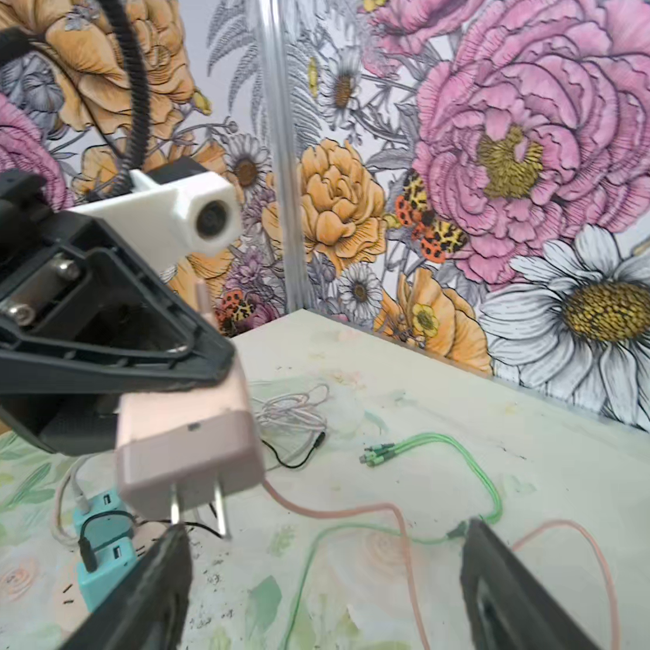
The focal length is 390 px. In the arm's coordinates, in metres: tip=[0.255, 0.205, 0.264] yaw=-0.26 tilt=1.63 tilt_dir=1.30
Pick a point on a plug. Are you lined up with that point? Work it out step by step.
Plug: pixel (188, 453)
Spot straight below the gripper: below the image
Gap right in the image ≈ -0.038 m
Gap up in the image ≈ 0.024 m
Image right, in the arm's axes = (cos(yaw), sin(yaw)) = (cos(-0.26), sin(-0.26)) = (0.966, -0.257)
Image up, in the arm's axes = (-sin(yaw), cos(yaw)) = (0.257, 0.966)
Move = gap right × image right + gap up × image up = -0.038 × (0.966, -0.257) + 0.024 × (0.257, 0.966) = (-0.031, 0.033) m
New position = tip + move = (0.255, 0.205) + (-0.031, 0.033) = (0.224, 0.238) m
Length of the move = √((-0.031)² + 0.033²) = 0.045 m
Lined up (within 0.02 m)? 0.045 ≥ 0.02, so no
